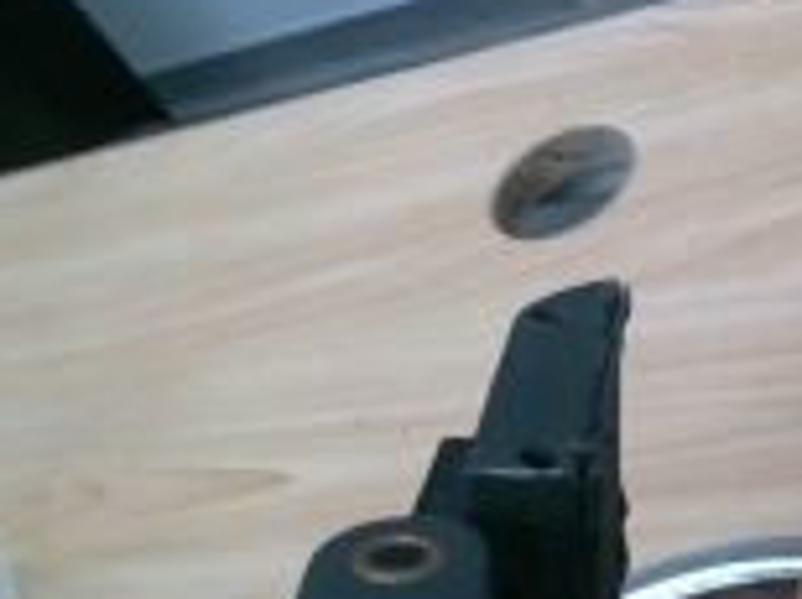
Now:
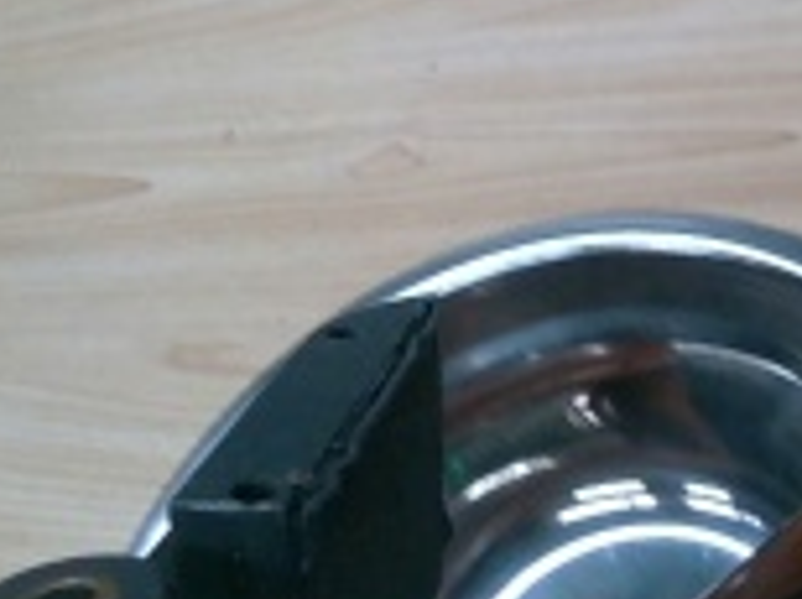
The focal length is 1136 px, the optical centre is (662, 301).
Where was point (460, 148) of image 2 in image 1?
hidden
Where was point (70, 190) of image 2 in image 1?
[213, 485]
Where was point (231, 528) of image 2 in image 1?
on the gripper
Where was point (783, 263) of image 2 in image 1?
out of view
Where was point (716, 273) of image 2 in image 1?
out of view
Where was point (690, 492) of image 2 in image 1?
out of view
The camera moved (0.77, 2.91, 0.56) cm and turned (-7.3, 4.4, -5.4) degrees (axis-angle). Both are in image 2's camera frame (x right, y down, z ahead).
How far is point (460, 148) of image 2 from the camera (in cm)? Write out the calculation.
Match in image 1: hidden, so can't triangulate
Estimated depth ≈ 27.6 cm
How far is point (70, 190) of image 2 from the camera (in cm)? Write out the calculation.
Match in image 1: (213, 485)
Lens distortion: small
With the camera's turn undone = (213, 485) rotated by (7.3, -4.4, 5.4) degrees = (105, 295)
Shift in y = 295 − 190 = 105 px
Pixels from centre = 295 − 301 = -6 px
Depth = (focal length × move down − pixels from centre × move ahead) ÷ shift = (1136 × 2.91 − (-6) × 0.56) ÷ 105 = (3305.76 − (-3.36)) ÷ 105 = 3309.12 ÷ 105 = 31.5 cm
